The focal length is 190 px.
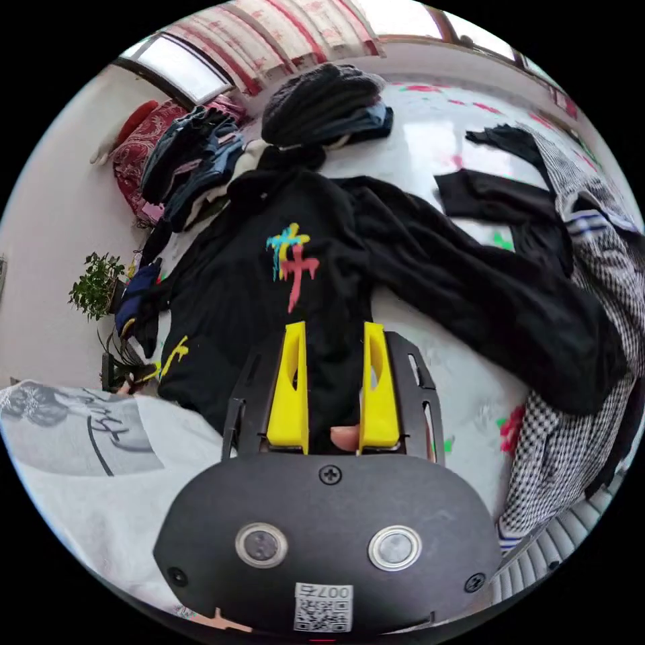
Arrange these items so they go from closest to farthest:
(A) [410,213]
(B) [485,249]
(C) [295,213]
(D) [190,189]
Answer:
(B) [485,249] → (A) [410,213] → (C) [295,213] → (D) [190,189]

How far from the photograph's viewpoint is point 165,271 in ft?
1.998

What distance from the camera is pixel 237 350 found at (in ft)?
1.030

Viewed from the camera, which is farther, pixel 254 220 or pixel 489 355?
pixel 254 220

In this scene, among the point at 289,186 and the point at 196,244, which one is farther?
the point at 196,244

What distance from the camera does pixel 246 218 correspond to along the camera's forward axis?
0.398 m

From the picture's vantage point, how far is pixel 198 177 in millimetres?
409

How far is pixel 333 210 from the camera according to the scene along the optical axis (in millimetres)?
281

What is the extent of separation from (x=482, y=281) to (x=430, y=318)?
8.5 cm

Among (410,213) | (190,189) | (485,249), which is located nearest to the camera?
(485,249)

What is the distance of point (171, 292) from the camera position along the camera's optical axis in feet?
1.569

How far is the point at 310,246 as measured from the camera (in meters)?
0.288

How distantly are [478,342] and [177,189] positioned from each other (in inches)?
35.37

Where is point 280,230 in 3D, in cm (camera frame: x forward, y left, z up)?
(34.0, 8.3, 19.5)

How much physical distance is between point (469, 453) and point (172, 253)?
1.068 m

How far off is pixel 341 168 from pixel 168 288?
0.616 meters

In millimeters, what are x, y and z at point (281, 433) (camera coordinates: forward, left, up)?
(61, 15, -37)

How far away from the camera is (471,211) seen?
216 mm

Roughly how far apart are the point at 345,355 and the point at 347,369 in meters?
0.017

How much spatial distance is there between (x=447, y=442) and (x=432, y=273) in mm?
219

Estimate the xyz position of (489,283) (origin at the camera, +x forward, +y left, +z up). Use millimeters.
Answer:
(174, -205, 56)

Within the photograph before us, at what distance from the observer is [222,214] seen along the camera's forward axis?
0.468 meters

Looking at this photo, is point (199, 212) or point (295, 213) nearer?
point (295, 213)
